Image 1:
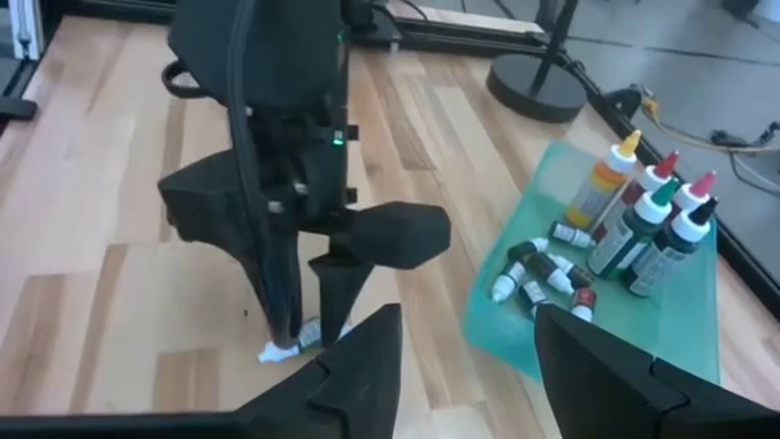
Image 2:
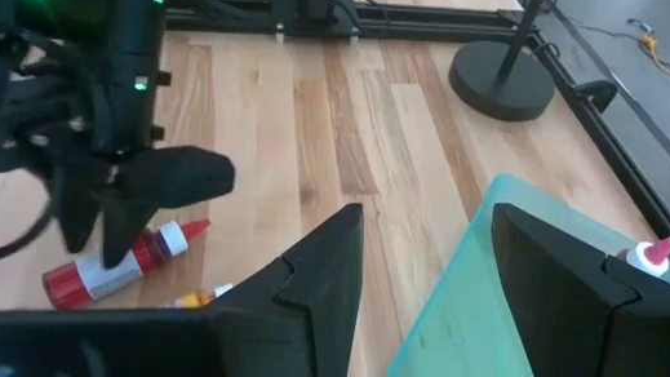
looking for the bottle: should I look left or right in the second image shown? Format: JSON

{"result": "left"}

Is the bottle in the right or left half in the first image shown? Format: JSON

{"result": "right"}

